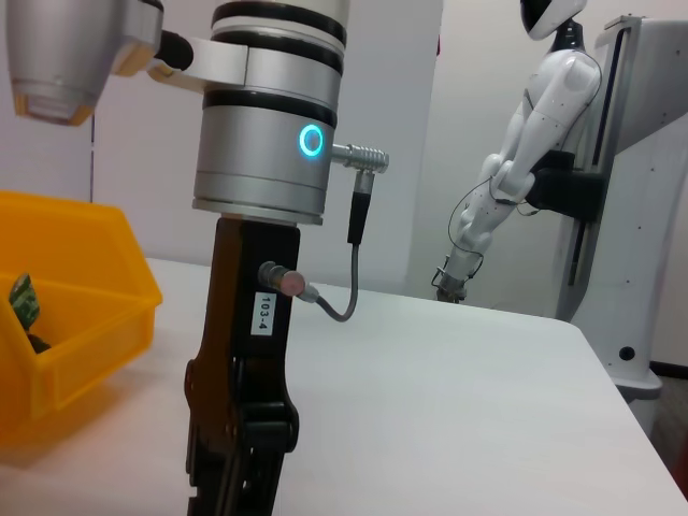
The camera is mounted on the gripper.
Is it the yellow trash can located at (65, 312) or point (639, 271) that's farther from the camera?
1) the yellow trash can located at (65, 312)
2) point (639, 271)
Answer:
2
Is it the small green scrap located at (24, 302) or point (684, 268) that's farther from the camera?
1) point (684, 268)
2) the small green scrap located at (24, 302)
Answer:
1
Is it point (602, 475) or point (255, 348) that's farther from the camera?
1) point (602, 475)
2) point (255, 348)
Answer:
1
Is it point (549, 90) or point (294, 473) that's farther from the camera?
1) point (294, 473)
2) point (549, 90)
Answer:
2
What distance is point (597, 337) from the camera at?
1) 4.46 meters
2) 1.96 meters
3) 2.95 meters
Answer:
2
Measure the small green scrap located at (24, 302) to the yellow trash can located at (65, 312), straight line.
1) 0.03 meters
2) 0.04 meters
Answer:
2
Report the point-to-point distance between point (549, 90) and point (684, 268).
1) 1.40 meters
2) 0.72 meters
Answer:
1
